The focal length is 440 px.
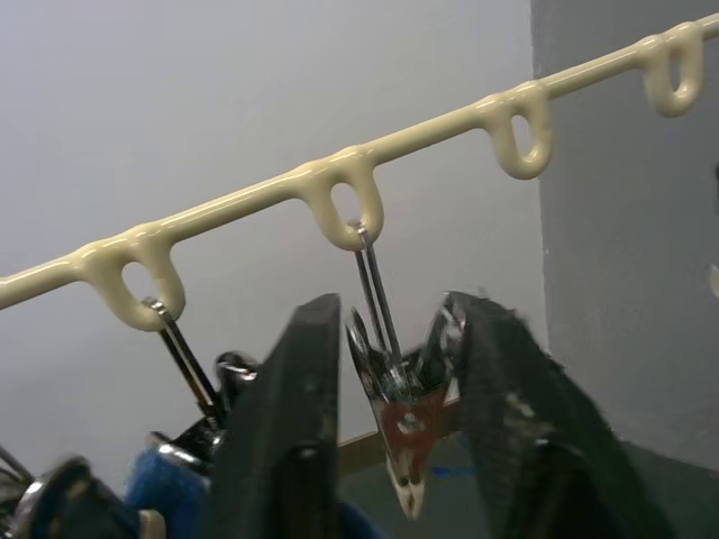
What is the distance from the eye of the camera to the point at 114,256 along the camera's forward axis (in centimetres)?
10.8

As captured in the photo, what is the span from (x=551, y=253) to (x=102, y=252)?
35.55 inches

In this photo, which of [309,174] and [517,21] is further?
[517,21]

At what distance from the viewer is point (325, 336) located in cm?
8.2

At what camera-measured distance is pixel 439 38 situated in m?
0.777

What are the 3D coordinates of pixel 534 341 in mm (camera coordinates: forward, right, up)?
(80, 32, -14)

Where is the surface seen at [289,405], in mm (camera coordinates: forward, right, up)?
(65, -10, -21)

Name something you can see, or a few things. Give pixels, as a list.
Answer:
- metal clip (394, 417)

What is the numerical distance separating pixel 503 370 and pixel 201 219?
76 millimetres

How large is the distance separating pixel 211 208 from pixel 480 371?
0.236 feet

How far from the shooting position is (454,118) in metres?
0.121

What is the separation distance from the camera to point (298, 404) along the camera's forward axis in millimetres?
66

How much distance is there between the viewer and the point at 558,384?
0.231 ft

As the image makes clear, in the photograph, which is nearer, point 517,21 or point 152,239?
point 152,239

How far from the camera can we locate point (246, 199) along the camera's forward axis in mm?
109

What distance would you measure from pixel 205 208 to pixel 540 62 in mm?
804

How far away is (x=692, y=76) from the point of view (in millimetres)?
128

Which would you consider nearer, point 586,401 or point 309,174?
point 586,401
